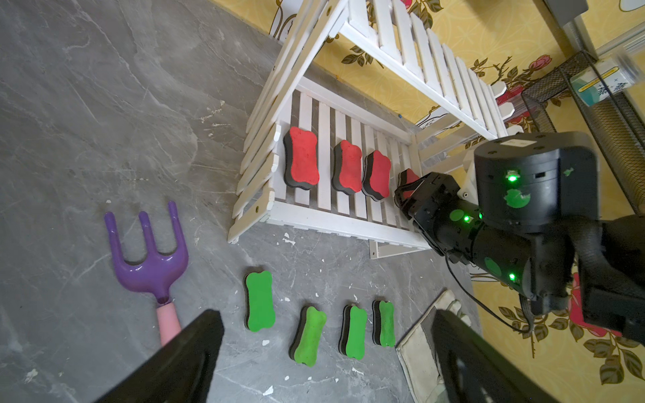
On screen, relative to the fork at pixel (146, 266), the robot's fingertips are lower.
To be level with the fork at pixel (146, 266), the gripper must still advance 5.6 in.
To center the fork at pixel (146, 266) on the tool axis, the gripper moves 8.4 in left and 4.1 in down.
